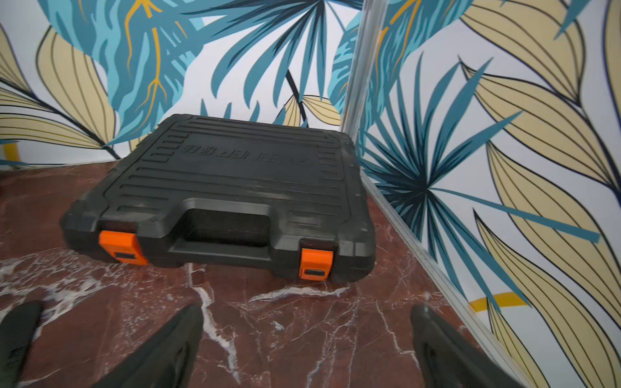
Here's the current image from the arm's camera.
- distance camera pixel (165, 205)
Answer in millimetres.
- Depth: 263 millimetres.
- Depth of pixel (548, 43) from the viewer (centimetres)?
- Around 22.2 centimetres.
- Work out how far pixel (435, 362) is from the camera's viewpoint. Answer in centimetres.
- About 8.0 centimetres.
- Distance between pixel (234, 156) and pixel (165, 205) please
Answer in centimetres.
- Best guess: 12.2 centimetres.
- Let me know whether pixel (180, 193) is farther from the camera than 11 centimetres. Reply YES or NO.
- YES.
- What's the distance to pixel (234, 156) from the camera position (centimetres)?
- Around 34.8 centimetres.
